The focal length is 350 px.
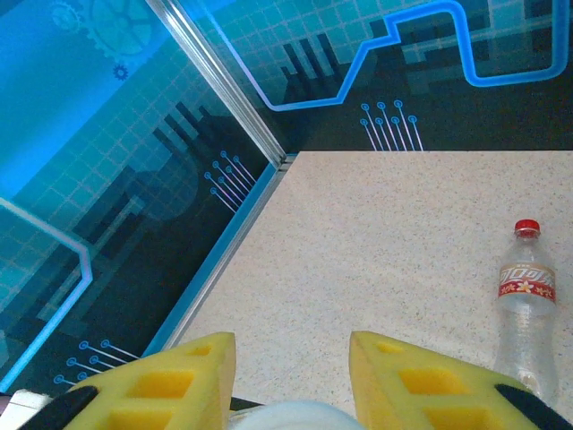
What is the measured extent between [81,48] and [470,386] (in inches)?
31.59

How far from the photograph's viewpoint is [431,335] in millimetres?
513

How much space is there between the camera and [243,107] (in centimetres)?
91.4

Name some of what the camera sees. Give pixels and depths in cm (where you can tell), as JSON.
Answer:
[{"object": "bottle", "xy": [291, 417]}, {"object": "table", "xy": [448, 287], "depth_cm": 54.2}]

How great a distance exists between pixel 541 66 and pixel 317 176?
19.12 inches

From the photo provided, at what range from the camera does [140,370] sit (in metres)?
0.07

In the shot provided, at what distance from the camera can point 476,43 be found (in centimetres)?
51.5

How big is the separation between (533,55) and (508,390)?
58.9 centimetres

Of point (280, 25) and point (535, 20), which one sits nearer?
point (535, 20)

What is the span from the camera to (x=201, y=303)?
32.17 inches

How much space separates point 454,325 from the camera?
50.5cm

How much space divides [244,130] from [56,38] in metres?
0.45

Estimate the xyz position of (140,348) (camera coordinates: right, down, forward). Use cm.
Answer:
(-34.3, 30.3, 80.9)

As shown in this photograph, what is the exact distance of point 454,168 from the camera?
2.207 ft

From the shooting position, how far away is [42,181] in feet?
2.08

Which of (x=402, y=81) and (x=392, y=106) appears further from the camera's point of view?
(x=392, y=106)

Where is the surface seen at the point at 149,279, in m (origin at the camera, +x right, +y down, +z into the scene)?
(-0.320, 0.141, 0.805)

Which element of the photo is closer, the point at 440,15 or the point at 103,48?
the point at 440,15
